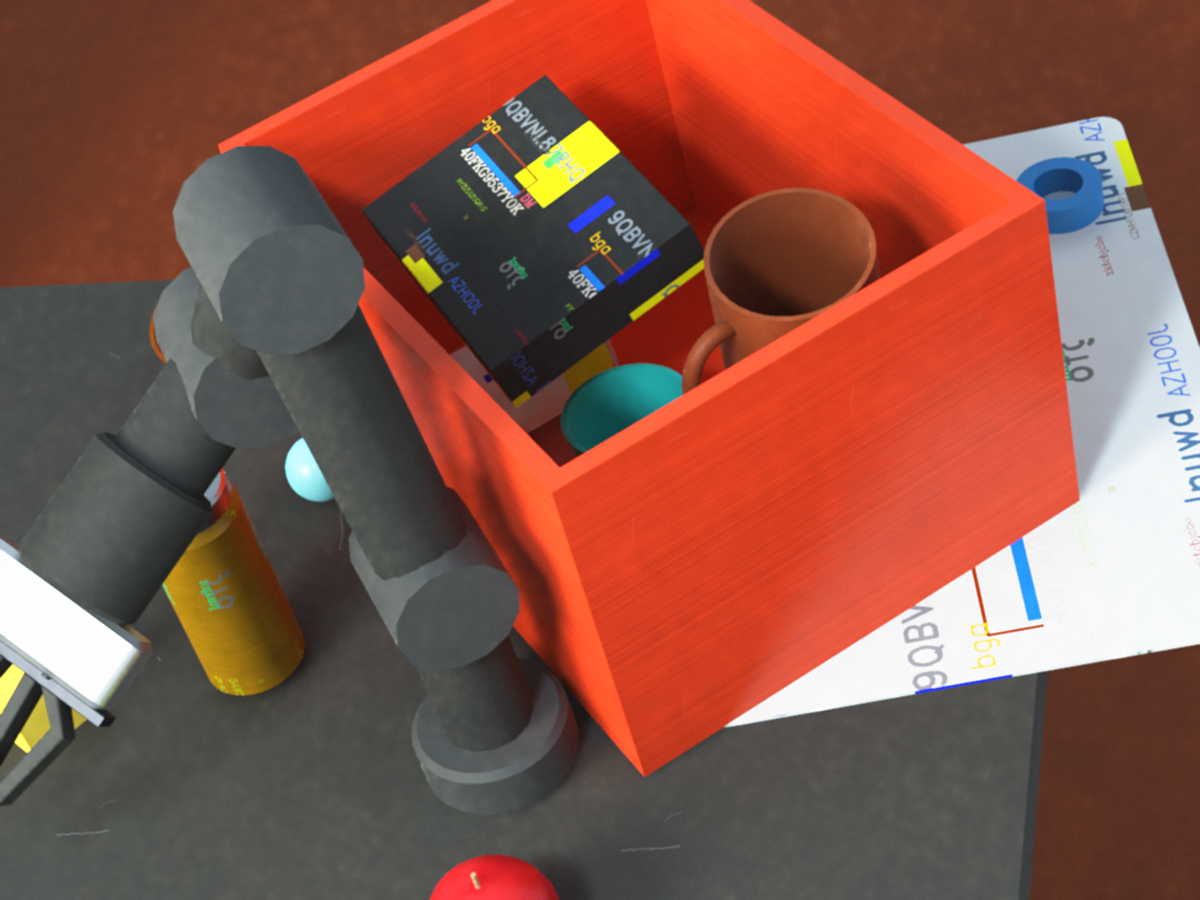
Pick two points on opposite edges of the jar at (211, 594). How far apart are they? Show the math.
Physical size ~ 5.9 cm
Endpoints: (175, 611), (271, 567)
Apparent size = sqrt((271 - 175)**2 + (611 - 567)**2) = 106 px
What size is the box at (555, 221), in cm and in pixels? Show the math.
Physical size ~ 14.0 cm
Endpoints: (438, 309), (632, 164)
Apparent size = sqrt((632 - 438)**2 + (309 - 164)**2) = 242 px
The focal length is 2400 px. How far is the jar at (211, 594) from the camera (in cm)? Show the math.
Distance from the camera = focal length * physical size / apparent size = 2400 * 5.9 / 106 = 133.6 cm
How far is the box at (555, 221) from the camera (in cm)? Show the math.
Distance from the camera = focal length * physical size / apparent size = 2400 * 14.0 / 242 = 138.8 cm
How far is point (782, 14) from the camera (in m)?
3.058
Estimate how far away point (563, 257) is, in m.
1.358
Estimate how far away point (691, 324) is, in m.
1.553
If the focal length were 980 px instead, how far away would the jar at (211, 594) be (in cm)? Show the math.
Distance from the camera = focal length * physical size / apparent size = 980 * 5.9 / 106 = 54.5 cm
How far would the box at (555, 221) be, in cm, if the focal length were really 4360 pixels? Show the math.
Distance from the camera = focal length * physical size / apparent size = 4360 * 14.0 / 242 = 252.2 cm
